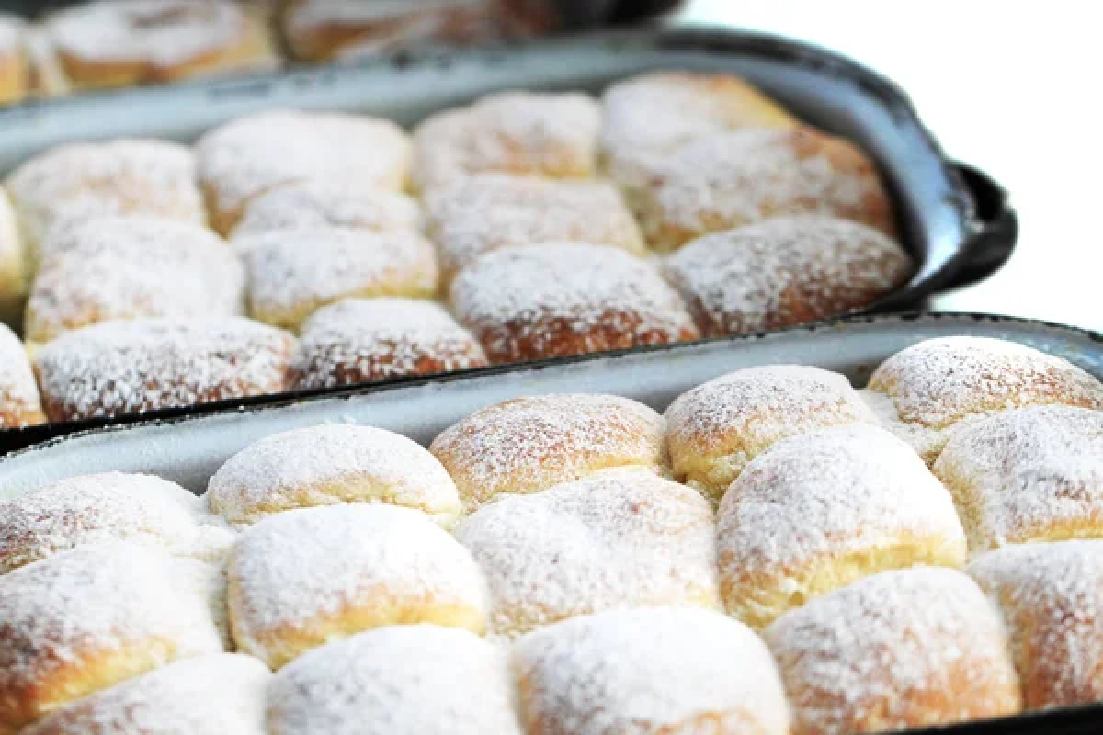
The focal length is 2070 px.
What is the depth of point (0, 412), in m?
0.646
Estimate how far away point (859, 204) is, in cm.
75.0
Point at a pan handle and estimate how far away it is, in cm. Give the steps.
Pixel: (988, 228)
Endpoints: (982, 280), (988, 175)
Size in the image = √((988 − 982)² + (280 − 175)²) = 105 px
True size ≈ 3.6 cm
Depth = focal length × true size / size in the image = 2070 × 3.6 / 105 = 71.0 cm
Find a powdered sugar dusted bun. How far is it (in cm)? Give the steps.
Pixel: (594, 550)
Endpoints: (478, 561), (714, 537)
Size in the image = √((714 − 478)² + (561 − 537)²) = 237 px
True size ≈ 6.2 cm
Depth = focal length × true size / size in the image = 2070 × 6.2 / 237 = 54.2 cm
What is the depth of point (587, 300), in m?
0.687
